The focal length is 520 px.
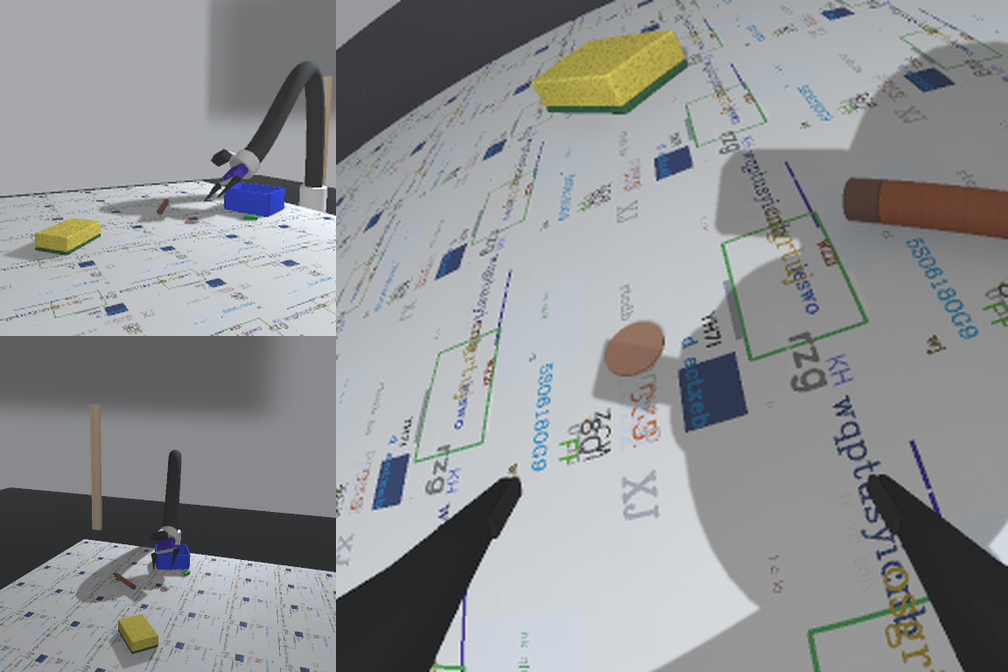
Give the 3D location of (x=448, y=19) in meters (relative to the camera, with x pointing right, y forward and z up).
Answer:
(-0.350, 0.650, 0.488)

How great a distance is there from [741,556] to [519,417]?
106mm

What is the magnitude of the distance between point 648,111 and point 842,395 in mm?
258

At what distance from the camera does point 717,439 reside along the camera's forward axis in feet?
0.517

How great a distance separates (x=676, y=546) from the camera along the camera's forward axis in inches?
5.55

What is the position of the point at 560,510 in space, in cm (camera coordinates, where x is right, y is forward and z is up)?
(-3.8, 16.3, -5.8)

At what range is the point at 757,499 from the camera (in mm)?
140

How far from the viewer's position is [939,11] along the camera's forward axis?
290 millimetres

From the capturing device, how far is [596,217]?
0.266 m

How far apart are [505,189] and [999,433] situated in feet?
1.074

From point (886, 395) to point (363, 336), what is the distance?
31.0cm

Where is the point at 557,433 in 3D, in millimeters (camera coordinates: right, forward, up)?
(-42, 185, -36)

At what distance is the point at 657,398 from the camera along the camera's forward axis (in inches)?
6.97

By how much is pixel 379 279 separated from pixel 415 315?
0.312 feet

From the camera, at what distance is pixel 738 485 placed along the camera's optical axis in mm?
145

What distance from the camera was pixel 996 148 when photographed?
0.612ft

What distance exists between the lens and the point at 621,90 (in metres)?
0.329
